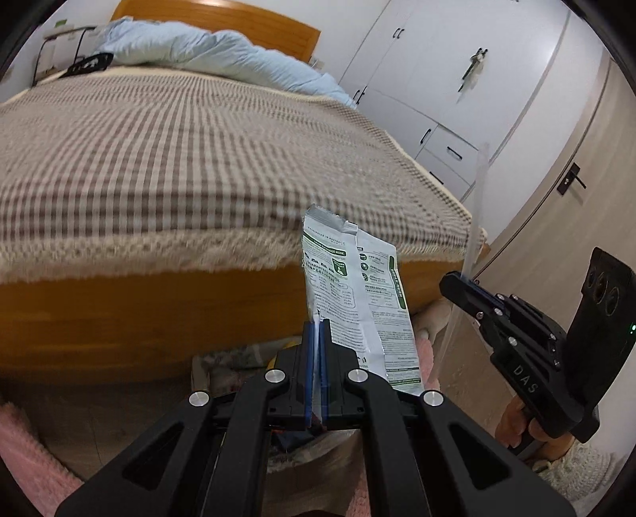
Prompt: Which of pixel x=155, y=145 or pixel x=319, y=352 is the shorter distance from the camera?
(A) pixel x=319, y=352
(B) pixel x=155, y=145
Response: A

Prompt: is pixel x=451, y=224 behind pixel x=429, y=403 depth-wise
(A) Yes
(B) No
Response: A

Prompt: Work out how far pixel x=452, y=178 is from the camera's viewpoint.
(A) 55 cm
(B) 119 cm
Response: B

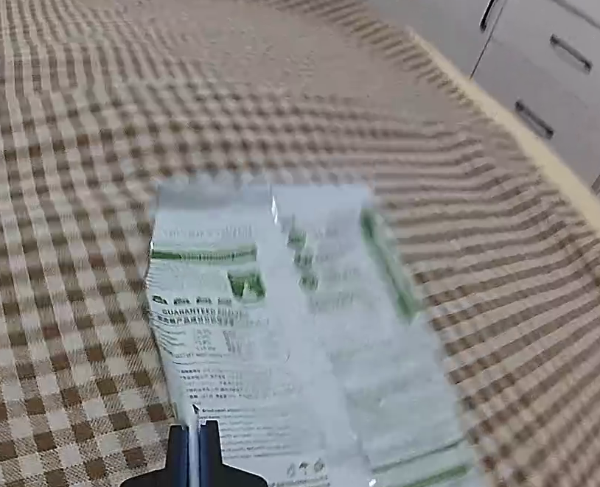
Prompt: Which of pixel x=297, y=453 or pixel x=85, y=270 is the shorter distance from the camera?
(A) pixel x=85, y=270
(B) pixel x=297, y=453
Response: B

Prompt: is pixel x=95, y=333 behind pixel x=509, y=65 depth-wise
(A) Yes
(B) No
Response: B

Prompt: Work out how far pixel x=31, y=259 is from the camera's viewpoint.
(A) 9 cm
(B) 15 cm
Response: B

